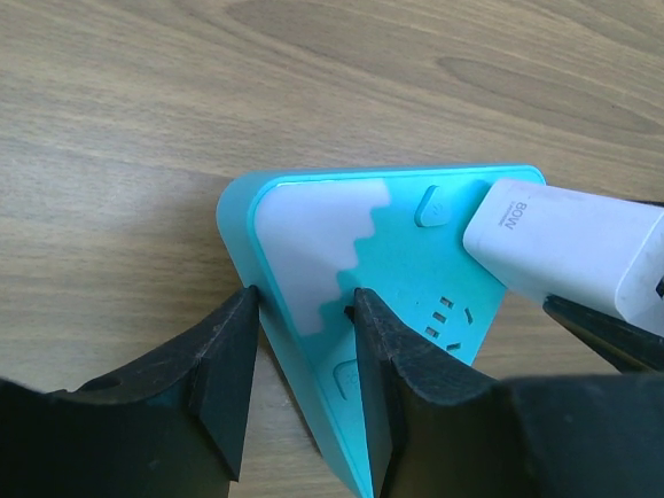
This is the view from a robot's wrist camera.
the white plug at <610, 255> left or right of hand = Right
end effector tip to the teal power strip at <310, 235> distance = 2 centimetres
